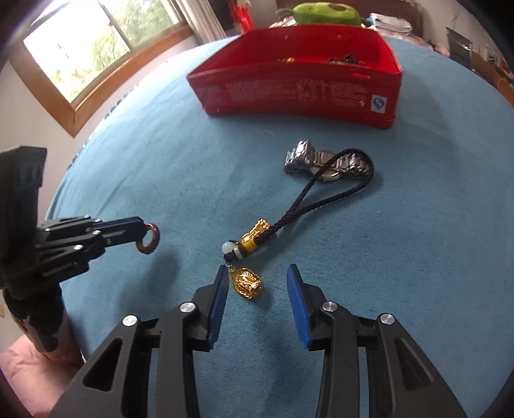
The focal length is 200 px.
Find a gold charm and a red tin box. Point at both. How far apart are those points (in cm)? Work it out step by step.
Gold charm: at (247, 283), depth ≈ 13.2 cm
Red tin box: at (275, 70), depth ≈ 15.1 cm
Gap in the image plane ≈ 19.1 cm
Depth gap = 15.1 - 13.2 = 1.9 cm
Distance = sqrt(gap in the image plane^2 + depth gap^2) = sqrt(19.1^2 + 1.9^2) = 19.2 cm
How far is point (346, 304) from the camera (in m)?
0.115
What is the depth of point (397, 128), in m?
0.156
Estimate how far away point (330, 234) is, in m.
0.137
